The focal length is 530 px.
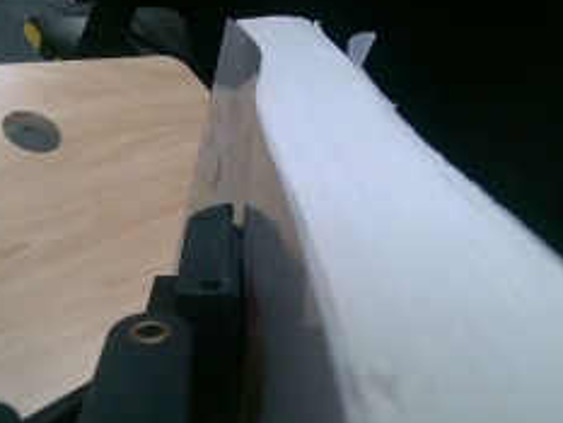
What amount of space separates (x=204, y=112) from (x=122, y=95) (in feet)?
0.328

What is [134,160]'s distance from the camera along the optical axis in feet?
1.581

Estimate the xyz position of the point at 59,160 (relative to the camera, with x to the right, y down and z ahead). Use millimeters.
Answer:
(-189, -43, 429)

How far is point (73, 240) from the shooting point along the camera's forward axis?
38.7cm

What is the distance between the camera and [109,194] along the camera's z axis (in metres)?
0.438

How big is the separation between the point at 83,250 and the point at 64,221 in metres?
0.029

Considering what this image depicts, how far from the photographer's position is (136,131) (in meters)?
0.509

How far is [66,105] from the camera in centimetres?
47.6

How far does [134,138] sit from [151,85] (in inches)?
3.86

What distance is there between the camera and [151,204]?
458 millimetres

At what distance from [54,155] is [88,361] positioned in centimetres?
18.6

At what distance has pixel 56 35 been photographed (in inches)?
58.99

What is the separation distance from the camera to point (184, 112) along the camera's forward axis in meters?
0.578

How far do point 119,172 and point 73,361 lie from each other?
7.38 inches

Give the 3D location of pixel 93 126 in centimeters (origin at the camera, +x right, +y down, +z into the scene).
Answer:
(-17.8, -8.0, 47.9)

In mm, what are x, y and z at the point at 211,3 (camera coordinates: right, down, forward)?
(-219, -640, 1609)

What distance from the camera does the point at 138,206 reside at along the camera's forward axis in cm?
44.9
